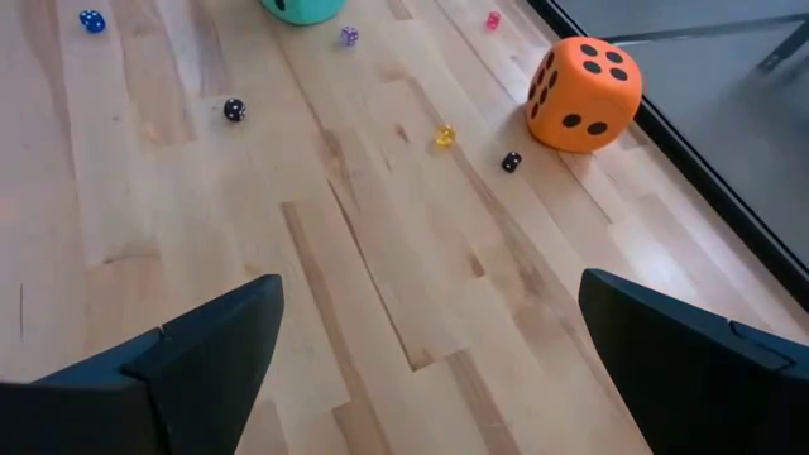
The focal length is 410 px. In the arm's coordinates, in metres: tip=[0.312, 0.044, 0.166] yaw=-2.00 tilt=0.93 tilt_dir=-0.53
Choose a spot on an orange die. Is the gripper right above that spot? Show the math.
Orange die: at (585, 92)
Going straight down, the gripper lands at: (381, 406)
Error right in the image: about 0.166 m
Error up in the image: about 0.246 m
Image right, in the arm's axes = (cos(yaw), sin(yaw)) = (cos(-2.00), sin(-2.00)) = (-0.416, -0.909)
Image up, in the arm's axes = (-sin(yaw), cos(yaw)) = (0.909, -0.416)
Move = error right * image right + error up * image up = 0.166 * (-0.416, -0.909) + 0.246 * (0.909, -0.416) = (0.155, -0.253) m
Target = tip + move = (0.312, 0.044) + (0.155, -0.253) = (0.467, -0.209) m
Distance to move = sqrt(0.155^2 + (-0.253)^2) = 0.297 m
Lined up (within 0.02 m)? 0.297 >= 0.02, so no
